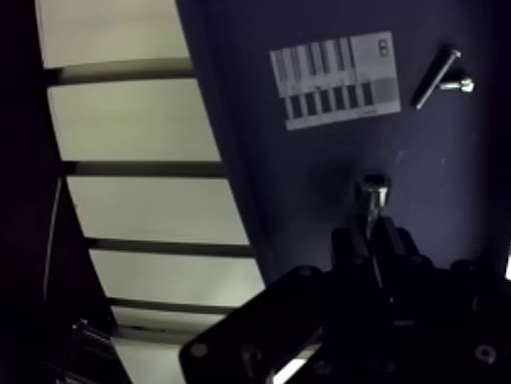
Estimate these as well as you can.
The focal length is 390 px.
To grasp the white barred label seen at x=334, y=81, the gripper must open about 5.0 cm.
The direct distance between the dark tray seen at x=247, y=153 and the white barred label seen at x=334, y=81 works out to 5.0 cm.
